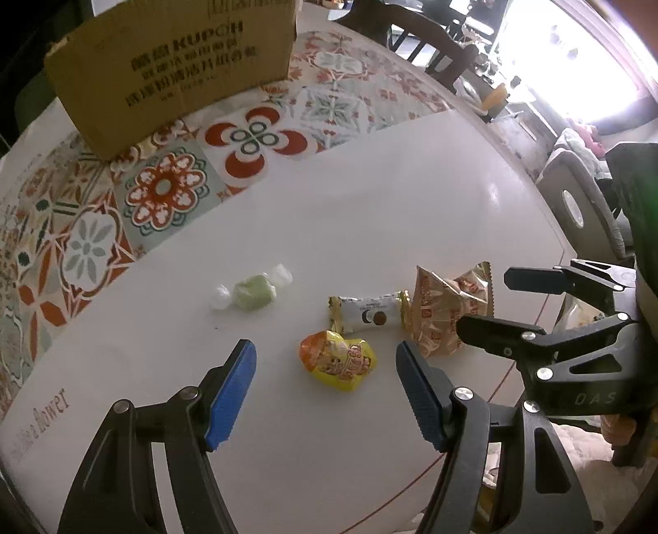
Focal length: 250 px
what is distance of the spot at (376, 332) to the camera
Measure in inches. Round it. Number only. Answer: 6
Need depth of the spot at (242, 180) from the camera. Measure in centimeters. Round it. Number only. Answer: 18
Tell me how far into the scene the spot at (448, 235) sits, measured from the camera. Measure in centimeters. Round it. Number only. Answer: 20
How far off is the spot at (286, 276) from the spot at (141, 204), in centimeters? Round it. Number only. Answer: 14
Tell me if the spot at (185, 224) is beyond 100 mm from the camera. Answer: yes
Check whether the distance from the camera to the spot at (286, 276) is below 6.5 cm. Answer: no
